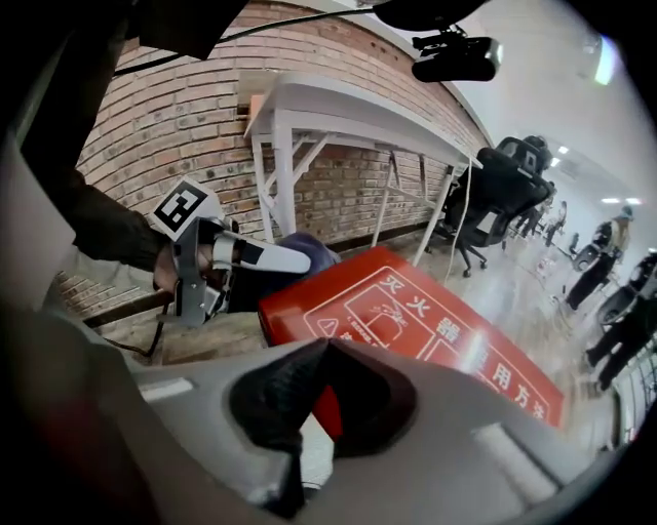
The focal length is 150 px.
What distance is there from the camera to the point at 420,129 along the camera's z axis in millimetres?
220

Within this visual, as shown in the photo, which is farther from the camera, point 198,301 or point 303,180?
point 303,180

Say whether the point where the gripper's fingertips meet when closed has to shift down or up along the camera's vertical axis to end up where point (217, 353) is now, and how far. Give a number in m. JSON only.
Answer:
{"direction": "down", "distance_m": 0.353}

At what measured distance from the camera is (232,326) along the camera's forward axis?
65.5 cm

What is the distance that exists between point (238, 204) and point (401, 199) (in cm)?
122.9

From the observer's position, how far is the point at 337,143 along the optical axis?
1.915ft

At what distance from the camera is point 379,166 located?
0.913 meters

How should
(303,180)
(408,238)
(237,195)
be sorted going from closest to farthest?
(237,195) < (303,180) < (408,238)

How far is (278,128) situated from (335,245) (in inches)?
36.74

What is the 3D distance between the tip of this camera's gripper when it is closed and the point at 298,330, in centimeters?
3.5

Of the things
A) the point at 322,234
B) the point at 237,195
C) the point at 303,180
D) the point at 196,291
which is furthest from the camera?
the point at 322,234

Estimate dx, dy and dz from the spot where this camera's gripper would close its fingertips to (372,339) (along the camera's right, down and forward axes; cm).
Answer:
(4.4, 1.5, 1.8)

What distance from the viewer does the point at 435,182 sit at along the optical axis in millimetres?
1321

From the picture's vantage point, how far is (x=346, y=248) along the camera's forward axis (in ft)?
3.915

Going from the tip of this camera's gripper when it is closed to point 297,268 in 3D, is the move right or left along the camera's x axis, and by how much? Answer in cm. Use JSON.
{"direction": "left", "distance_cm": 2.7}

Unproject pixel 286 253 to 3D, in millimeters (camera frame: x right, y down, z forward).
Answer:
(-44, -8, 154)

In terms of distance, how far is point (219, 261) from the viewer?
5.37 inches

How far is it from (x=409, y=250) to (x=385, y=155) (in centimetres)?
79.1

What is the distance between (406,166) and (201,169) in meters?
1.304

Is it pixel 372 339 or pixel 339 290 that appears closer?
pixel 372 339

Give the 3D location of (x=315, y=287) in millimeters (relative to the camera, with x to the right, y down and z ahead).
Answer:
(-16, 28, 170)

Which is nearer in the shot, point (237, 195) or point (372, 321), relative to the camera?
point (372, 321)

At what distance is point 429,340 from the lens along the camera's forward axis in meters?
0.119

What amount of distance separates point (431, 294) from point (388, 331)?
7.5 cm

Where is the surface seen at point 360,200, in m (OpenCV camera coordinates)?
(0.212, -0.423, 1.010)

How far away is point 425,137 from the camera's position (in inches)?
10.59

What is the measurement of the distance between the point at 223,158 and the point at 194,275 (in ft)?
2.223
